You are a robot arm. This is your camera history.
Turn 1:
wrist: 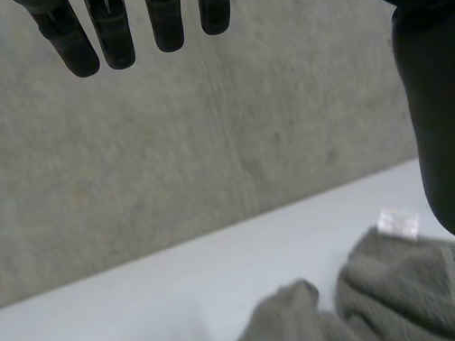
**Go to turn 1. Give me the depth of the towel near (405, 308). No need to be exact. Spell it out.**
Thirty-six centimetres

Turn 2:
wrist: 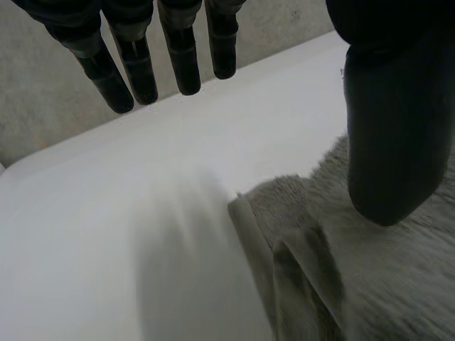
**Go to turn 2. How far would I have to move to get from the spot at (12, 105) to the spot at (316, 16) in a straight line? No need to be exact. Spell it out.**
Seventy-five centimetres

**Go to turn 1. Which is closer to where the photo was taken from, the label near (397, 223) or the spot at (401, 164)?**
The label near (397, 223)

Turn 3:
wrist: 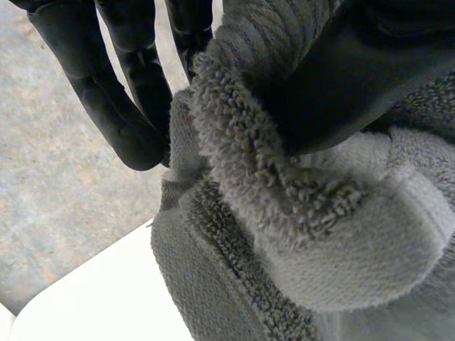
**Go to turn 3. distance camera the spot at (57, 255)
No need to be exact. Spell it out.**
Sixty-two centimetres

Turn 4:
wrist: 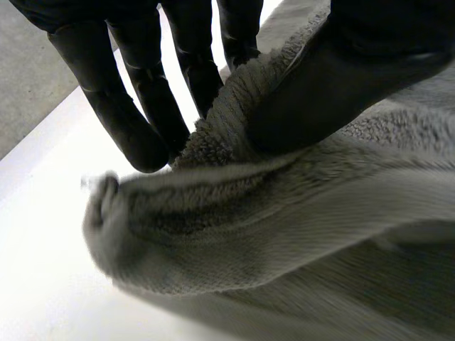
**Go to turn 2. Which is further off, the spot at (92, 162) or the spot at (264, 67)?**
The spot at (264, 67)

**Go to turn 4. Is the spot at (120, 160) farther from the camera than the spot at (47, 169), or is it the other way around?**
The spot at (47, 169)

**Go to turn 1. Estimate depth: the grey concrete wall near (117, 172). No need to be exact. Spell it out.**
Sixty-five centimetres

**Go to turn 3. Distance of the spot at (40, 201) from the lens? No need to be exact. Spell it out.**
Fifty-eight centimetres

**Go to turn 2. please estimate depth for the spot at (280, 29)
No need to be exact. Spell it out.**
Seventy-one centimetres

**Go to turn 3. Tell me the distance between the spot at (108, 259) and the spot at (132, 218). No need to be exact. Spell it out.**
Nine centimetres

